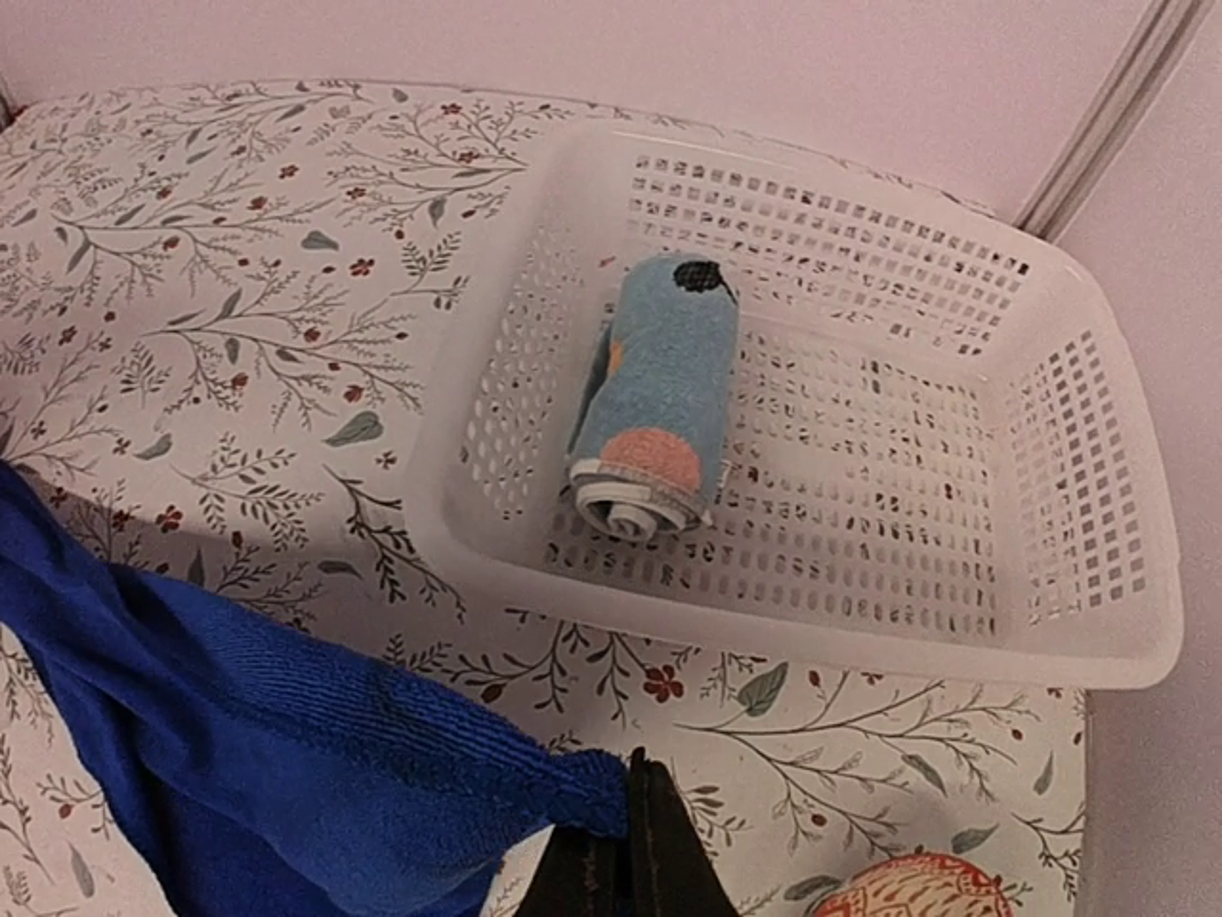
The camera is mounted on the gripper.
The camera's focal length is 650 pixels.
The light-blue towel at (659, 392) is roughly 6 cm across.
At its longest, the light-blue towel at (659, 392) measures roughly 14 cm.
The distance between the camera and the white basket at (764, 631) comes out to 21 cm.
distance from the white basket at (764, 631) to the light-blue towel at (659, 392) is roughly 13 cm
